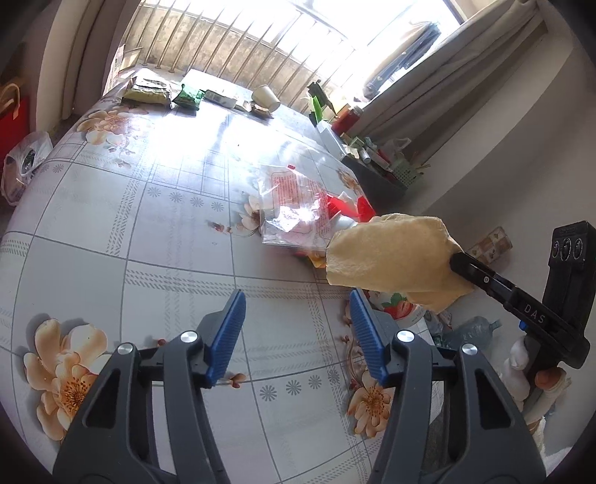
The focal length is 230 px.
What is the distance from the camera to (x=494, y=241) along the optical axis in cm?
110.3

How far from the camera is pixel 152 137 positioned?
0.775 ft

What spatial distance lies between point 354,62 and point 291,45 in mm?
597

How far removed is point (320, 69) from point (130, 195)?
212.6 cm

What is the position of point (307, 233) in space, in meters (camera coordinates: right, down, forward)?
(0.008, -0.004, 0.237)

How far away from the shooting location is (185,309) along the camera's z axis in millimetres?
156

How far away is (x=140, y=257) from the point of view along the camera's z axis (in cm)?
15.3

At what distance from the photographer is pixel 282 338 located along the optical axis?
7.58 inches

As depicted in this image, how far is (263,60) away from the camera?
1.532 metres

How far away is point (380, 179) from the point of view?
1100 mm

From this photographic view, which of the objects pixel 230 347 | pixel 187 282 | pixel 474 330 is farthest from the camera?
pixel 474 330

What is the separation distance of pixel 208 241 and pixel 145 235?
62 mm

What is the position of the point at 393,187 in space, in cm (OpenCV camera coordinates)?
(52.2, -27.6, 118.4)

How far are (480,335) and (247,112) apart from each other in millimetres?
1672

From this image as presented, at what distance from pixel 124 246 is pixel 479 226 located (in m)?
2.042

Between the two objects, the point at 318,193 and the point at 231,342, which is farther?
the point at 318,193

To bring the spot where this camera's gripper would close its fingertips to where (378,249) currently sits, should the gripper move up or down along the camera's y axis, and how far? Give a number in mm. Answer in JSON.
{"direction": "up", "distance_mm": 24}

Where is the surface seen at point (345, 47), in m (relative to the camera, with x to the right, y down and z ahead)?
(0.399, -1.690, 1.485)

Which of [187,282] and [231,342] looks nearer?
[231,342]

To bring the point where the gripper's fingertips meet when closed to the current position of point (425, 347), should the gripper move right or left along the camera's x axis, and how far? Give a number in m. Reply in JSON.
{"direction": "right", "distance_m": 0.046}

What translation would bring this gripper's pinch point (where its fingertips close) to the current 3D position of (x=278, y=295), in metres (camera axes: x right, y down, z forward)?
(-0.021, 0.022, 0.088)

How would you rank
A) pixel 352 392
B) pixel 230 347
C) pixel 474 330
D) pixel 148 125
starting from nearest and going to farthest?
pixel 230 347, pixel 352 392, pixel 148 125, pixel 474 330

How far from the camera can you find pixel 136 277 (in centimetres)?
14.2

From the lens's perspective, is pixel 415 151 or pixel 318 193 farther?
pixel 415 151

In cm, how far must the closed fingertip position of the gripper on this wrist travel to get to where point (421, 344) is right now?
7.6

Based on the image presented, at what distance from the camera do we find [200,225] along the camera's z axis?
8.37 inches

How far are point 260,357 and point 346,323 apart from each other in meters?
0.119
